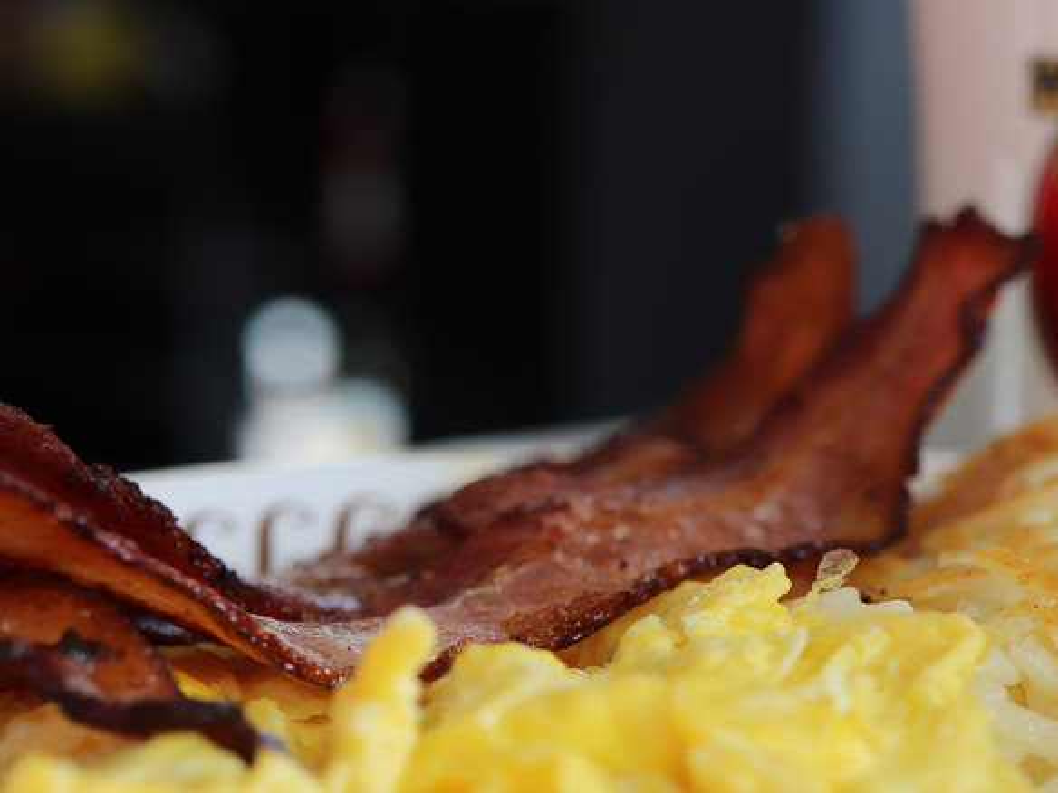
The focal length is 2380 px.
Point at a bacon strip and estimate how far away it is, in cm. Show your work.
Location: (640, 449)
Opposite edges: (303, 612), (852, 286)
Apparent size = √((852 - 303)² + (612 - 286)²) = 638 px
Physical size ≈ 8.5 cm
Distance from the camera = focal length · physical size / apparent size = 2380 · 8.5 / 638 = 31.7 cm
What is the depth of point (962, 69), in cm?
33.5
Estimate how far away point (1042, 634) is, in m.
0.240
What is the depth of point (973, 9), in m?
0.331
